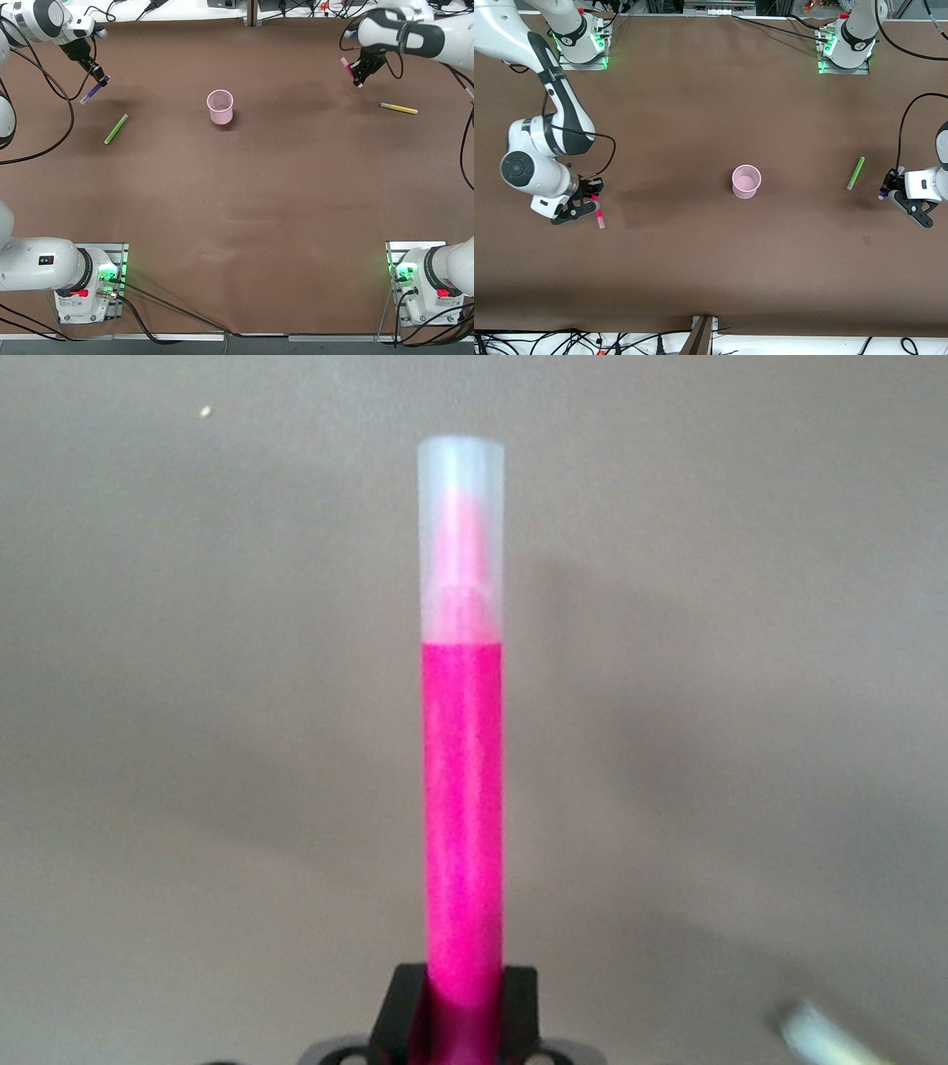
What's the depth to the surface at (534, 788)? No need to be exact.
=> 249 mm
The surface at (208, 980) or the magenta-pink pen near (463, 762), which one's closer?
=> The magenta-pink pen near (463, 762)
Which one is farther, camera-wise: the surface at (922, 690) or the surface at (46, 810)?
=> The surface at (46, 810)
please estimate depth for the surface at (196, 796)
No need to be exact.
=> 268 mm
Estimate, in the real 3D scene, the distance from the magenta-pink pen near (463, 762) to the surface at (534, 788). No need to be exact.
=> 119 mm
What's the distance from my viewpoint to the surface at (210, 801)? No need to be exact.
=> 268 mm
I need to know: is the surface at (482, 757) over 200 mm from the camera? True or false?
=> False
